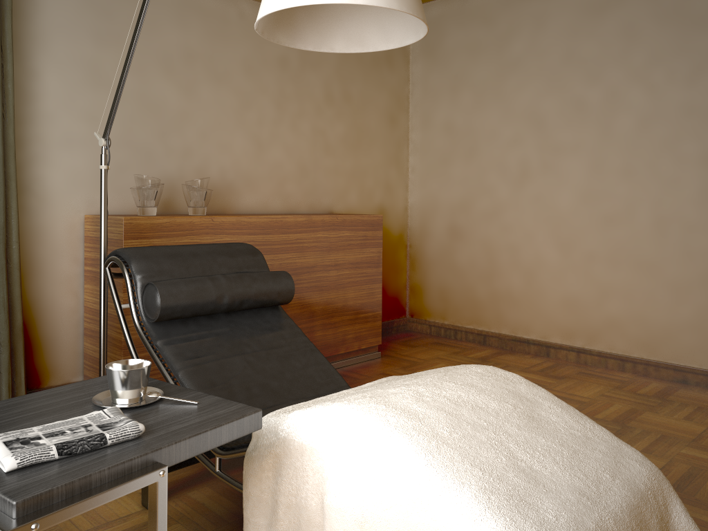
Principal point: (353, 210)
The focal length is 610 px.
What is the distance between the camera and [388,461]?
1213 mm

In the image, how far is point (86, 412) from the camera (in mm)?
1278

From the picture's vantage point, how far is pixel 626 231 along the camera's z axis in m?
3.55

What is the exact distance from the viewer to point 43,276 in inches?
111

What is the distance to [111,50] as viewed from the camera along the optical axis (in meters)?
3.03

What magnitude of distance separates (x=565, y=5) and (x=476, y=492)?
11.2 ft

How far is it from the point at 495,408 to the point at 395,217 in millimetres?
3171

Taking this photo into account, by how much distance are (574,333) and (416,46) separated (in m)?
2.36

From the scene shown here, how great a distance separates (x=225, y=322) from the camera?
7.05ft

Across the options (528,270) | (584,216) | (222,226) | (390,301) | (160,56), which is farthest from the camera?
(390,301)

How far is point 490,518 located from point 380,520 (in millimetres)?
236

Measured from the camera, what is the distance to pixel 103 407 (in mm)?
1310

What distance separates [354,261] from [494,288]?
111 centimetres

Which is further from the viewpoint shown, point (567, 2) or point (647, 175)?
point (567, 2)

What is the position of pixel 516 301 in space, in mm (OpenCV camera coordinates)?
(1080, 605, 4049)

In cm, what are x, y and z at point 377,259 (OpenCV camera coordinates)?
(14, 30, 379)

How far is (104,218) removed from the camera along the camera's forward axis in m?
2.29

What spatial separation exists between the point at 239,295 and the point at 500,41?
2828 mm

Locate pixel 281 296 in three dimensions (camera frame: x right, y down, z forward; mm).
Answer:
(-272, 322, 2277)

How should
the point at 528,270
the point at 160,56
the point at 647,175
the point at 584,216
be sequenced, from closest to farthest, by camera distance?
the point at 160,56
the point at 647,175
the point at 584,216
the point at 528,270

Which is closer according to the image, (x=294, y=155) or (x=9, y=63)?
(x=9, y=63)

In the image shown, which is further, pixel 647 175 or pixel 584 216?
pixel 584 216

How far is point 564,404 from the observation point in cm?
155
